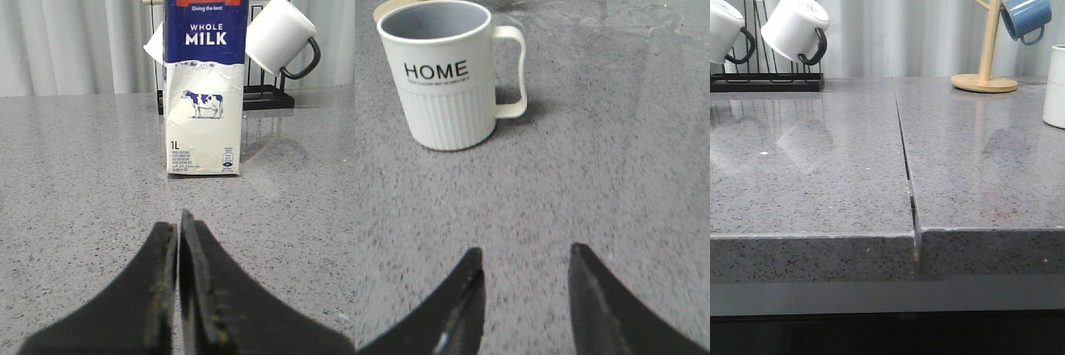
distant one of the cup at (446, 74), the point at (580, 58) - the point at (580, 58)
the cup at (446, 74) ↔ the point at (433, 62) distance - 0.5 inches
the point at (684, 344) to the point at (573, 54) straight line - 16.8 inches
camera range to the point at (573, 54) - 18.0 inches
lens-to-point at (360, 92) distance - 15.6 inches
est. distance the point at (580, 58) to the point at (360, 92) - 9.5 inches
